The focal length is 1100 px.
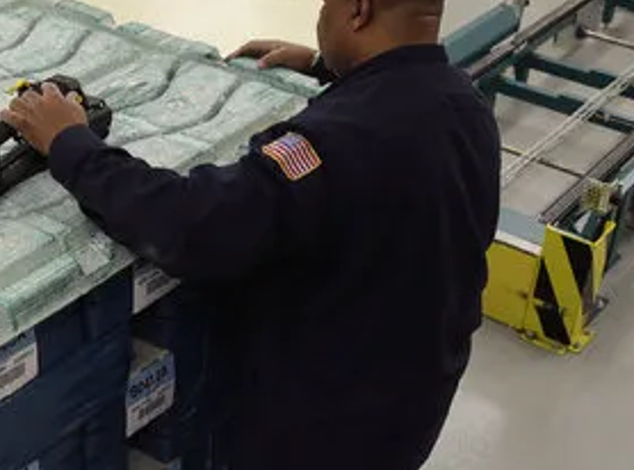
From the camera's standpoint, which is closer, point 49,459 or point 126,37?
point 49,459

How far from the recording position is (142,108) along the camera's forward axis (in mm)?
2482

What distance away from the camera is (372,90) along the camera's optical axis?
1.98 meters

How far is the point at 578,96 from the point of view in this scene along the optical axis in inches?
243

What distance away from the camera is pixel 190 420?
2411mm

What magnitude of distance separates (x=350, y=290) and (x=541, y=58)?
168 inches

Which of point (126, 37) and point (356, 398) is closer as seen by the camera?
point (356, 398)

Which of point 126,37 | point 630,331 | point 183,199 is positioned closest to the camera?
point 183,199

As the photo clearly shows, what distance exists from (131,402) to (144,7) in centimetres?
294

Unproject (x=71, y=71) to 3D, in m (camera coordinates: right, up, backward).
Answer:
(-0.58, 0.38, -2.62)

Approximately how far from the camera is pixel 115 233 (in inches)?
75.9

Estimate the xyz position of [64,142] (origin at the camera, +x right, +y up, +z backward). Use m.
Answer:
(-0.45, 0.17, -1.98)

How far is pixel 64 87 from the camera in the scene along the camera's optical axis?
7.20 feet

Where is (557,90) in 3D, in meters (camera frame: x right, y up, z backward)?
(1.33, 0.79, -6.39)

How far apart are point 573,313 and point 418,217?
239 centimetres

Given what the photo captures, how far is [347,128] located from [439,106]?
185 millimetres

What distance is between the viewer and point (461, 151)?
2055mm

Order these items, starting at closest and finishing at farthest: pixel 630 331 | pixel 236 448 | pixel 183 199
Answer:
pixel 183 199 → pixel 236 448 → pixel 630 331

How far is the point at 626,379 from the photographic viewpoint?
13.7 feet

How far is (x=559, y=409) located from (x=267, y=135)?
7.69ft

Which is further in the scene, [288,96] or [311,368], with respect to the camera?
[288,96]

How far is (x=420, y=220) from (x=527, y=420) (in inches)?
84.0

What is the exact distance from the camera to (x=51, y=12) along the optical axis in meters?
2.92
